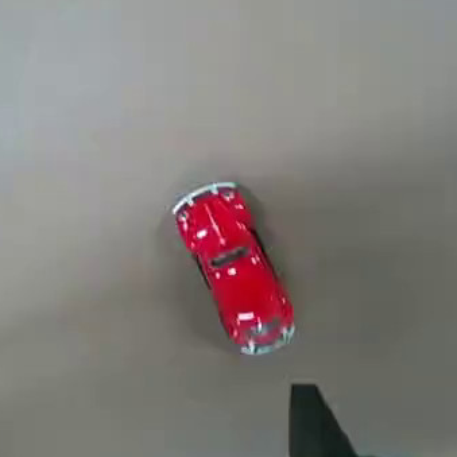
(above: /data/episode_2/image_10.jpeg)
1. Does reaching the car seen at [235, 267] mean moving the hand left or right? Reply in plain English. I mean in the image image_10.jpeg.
right
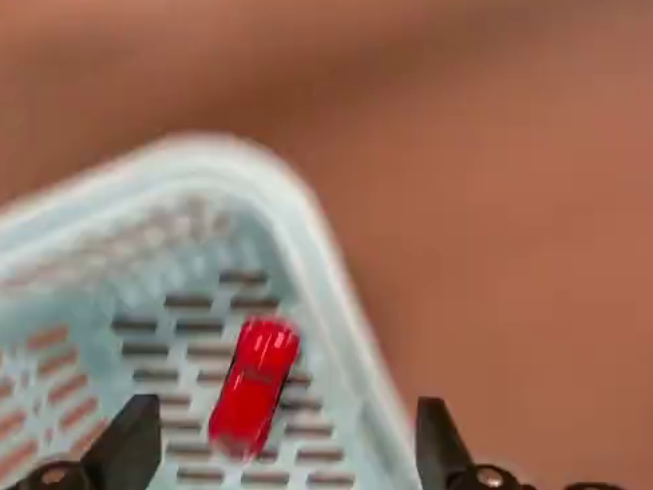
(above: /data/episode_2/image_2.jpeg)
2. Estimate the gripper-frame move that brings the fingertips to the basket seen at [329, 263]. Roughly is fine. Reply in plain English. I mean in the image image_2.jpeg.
The fingertips need to go 1 cm right, 3 cm up and 8 cm forward.
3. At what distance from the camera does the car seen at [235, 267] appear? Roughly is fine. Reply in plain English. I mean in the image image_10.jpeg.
32 cm or so.
